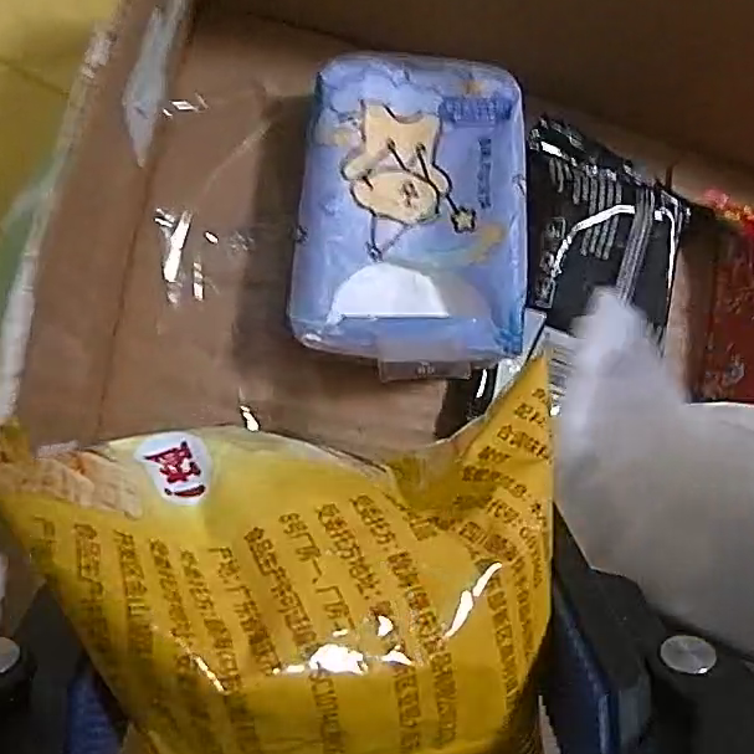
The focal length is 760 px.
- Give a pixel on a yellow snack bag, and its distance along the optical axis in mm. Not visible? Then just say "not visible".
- (316, 583), 78 mm
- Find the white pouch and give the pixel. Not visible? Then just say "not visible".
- (726, 521)
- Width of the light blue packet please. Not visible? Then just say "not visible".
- 73 mm
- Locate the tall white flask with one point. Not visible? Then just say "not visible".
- not visible
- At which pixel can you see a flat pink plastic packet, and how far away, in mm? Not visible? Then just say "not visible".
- not visible
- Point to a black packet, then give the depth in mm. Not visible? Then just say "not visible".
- (600, 235), 263 mm
